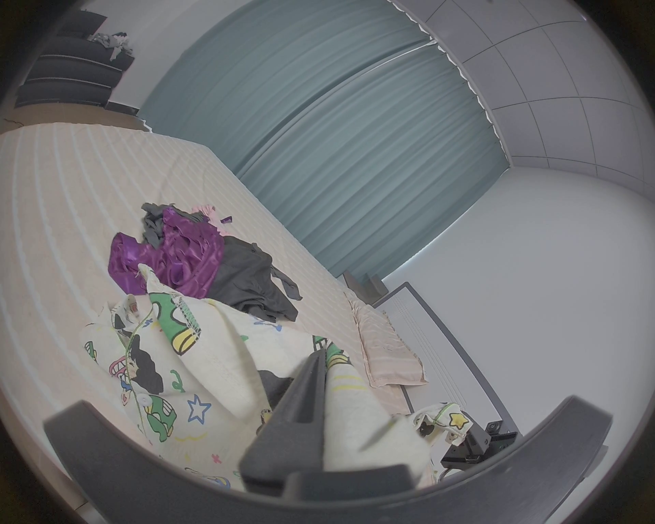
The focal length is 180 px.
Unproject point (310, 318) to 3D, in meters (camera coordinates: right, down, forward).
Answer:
(-0.068, 0.231, 0.708)

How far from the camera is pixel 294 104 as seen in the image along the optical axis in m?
1.153

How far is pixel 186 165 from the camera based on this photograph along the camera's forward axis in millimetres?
630

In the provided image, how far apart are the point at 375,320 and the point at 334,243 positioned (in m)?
0.825

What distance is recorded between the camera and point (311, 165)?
1.382 meters

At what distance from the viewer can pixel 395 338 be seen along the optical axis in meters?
1.099

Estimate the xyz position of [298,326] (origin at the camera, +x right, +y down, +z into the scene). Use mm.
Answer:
(-100, 226, 598)

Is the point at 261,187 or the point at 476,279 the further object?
the point at 261,187

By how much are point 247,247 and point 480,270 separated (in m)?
1.514

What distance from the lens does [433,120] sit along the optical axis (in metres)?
1.226

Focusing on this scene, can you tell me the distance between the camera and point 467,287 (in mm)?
1075

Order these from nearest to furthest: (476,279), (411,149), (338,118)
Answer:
1. (476,279)
2. (338,118)
3. (411,149)

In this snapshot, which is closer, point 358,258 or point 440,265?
point 440,265

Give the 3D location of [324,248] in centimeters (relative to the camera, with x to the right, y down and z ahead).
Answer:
(-1.8, -13.5, 169.6)

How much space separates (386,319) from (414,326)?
0.758 feet

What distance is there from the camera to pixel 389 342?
1.004 m

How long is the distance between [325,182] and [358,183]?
0.292 meters

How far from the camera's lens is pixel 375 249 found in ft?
5.729

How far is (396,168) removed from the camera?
1.420m

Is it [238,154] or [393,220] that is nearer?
[238,154]

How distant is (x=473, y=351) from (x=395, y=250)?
1194 mm

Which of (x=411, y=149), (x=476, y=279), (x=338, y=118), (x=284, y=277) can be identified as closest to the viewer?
(x=284, y=277)

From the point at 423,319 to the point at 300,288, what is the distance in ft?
3.146
